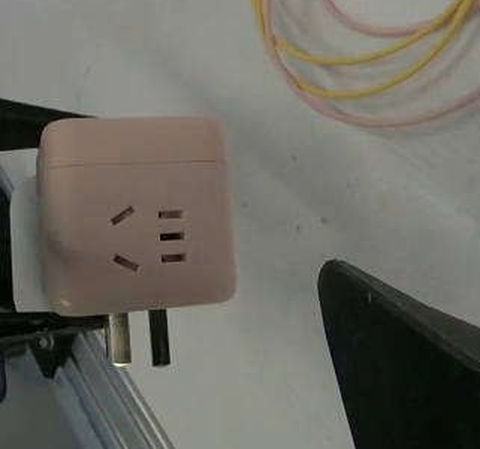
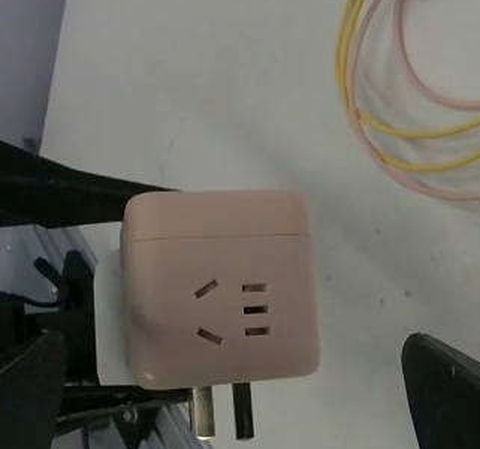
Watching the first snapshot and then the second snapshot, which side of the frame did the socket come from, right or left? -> left
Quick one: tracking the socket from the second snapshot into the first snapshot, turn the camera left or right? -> left
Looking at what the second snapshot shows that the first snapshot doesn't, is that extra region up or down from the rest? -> up
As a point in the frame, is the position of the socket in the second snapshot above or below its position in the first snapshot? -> below
